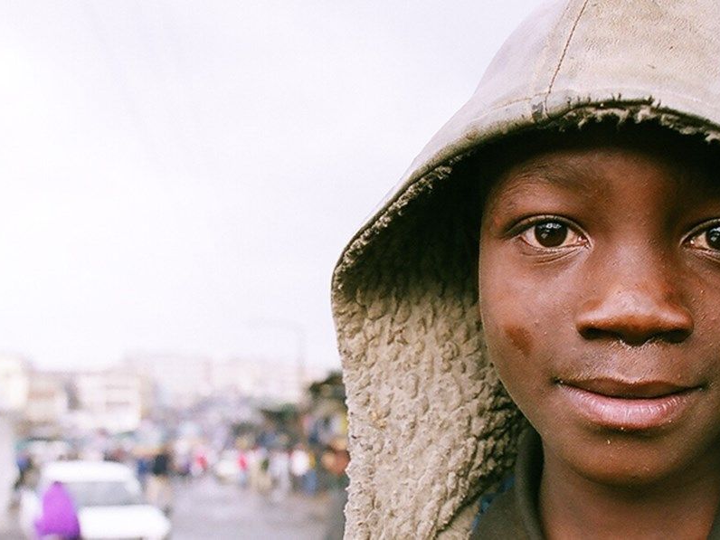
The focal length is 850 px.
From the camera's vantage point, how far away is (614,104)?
1.00 meters

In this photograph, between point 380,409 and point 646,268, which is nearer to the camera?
point 646,268

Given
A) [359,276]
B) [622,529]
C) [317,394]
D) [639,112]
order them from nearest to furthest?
1. [639,112]
2. [622,529]
3. [359,276]
4. [317,394]

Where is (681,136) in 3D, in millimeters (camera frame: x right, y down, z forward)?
(404, -168, 1052)

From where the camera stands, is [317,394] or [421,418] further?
[317,394]

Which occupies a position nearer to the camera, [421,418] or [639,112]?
[639,112]

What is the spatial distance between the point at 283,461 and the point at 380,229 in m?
25.9

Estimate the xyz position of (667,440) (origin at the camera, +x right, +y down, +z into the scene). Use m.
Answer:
(0.39, 0.22, 1.06)

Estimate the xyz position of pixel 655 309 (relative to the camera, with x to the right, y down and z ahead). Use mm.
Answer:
(351, 47, 997)

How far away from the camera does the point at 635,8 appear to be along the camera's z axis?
43.4 inches

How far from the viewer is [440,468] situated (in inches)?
58.7

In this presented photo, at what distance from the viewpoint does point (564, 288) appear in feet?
3.57

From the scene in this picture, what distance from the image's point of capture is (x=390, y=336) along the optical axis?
59.8 inches

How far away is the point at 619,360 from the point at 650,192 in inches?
8.4

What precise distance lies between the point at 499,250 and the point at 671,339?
0.27 metres

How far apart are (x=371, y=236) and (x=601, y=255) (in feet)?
1.30

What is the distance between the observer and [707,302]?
1040mm

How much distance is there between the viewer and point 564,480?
4.30 ft

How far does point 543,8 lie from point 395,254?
0.49 metres

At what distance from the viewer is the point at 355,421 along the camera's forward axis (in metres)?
1.51

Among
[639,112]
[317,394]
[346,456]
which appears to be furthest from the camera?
[317,394]

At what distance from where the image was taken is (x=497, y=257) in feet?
3.92

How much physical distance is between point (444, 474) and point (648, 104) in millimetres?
775
